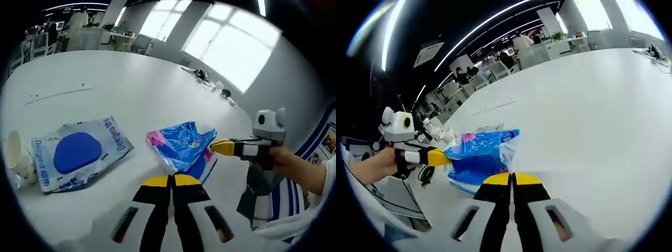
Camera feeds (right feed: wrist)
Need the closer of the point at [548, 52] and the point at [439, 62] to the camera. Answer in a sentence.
That would be the point at [548, 52].
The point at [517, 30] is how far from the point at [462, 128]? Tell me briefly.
roughly 5.82 meters
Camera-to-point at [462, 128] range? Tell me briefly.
Depth: 0.56 meters.
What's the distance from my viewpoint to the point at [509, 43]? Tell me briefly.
Depth: 2.73 meters.
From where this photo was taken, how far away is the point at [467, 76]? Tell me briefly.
Depth: 3.25 meters.
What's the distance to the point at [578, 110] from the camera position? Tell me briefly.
Somewhere near 0.25 meters.
